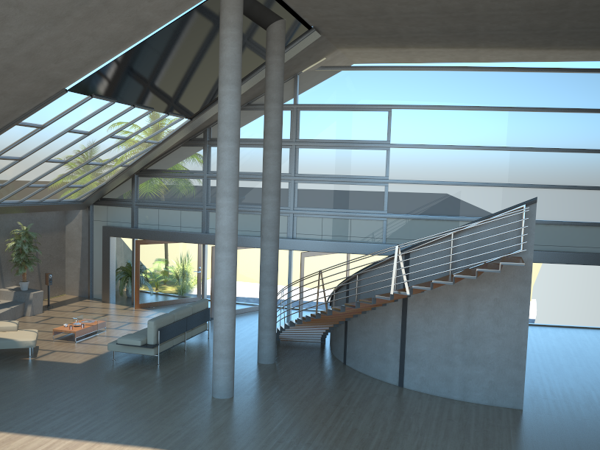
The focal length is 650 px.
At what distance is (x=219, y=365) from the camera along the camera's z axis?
11.1 meters

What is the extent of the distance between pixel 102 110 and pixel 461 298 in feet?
25.9

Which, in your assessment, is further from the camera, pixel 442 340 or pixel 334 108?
pixel 334 108

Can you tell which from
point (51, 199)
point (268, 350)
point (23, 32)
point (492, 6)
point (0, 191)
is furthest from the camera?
point (51, 199)

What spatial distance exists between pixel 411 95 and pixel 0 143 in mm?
9493

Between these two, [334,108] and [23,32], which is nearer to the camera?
[23,32]

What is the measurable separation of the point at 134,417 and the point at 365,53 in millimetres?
10959

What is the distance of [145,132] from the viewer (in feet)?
52.0

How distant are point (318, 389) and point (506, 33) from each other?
862cm

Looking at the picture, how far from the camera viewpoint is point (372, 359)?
12662mm

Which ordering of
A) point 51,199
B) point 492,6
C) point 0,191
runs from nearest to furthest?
point 492,6, point 0,191, point 51,199

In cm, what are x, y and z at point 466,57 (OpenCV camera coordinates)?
(432, -434, 1706)

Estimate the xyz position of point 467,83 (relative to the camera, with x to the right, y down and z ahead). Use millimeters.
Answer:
(4147, -3488, 16196)

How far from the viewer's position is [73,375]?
12.2 meters

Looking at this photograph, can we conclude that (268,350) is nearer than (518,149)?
Yes

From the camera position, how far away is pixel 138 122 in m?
14.9

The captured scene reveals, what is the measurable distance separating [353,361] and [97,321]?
20.6 feet

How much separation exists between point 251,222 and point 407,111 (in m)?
5.01

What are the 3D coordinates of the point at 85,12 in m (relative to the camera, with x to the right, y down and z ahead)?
(-3.11, -3.07, 9.58)

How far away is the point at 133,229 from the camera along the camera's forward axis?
18.7 metres

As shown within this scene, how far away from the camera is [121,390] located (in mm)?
11429

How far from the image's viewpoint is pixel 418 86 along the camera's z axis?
16365 mm

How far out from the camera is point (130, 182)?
62.7 ft
